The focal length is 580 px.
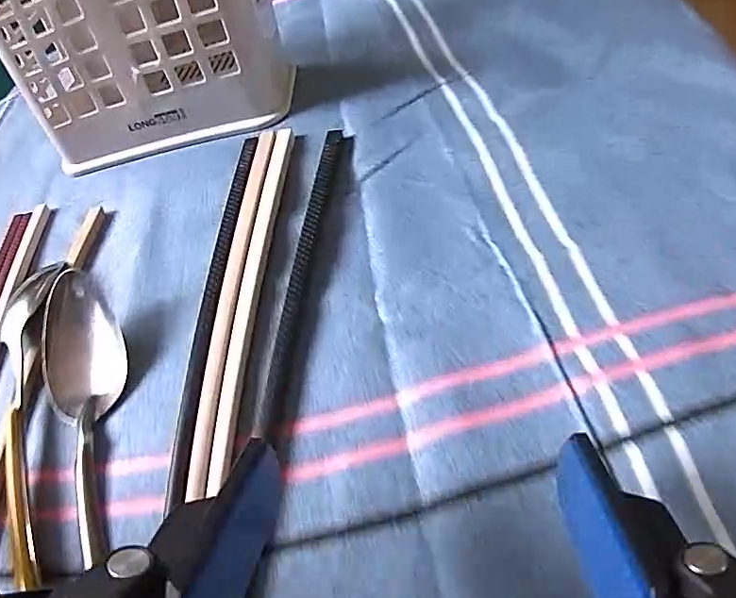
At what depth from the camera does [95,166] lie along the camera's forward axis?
285 millimetres

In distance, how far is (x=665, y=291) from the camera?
0.175 m

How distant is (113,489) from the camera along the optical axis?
0.166 meters

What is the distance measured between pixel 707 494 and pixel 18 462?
8.36 inches

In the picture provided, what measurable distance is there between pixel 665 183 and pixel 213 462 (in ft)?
0.635

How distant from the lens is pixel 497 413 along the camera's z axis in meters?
0.161

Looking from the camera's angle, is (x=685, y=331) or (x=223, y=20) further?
(x=223, y=20)

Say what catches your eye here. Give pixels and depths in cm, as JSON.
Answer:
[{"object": "white slotted utensil holder", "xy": [126, 15], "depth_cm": 22.3}, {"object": "blue striped cloth", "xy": [617, 218], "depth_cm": 19.9}]

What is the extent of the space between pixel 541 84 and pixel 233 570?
0.252 m

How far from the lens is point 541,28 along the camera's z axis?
0.291 meters

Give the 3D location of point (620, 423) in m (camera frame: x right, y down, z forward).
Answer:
(0.070, 0.035, 0.150)

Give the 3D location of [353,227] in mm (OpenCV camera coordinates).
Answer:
(-6, -27, 221)

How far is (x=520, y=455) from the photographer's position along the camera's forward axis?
151mm

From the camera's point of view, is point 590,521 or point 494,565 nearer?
point 590,521

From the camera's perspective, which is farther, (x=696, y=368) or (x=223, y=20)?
(x=223, y=20)

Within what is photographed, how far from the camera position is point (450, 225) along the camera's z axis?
212 mm

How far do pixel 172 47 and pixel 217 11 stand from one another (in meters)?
0.029

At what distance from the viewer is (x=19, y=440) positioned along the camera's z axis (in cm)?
17.0
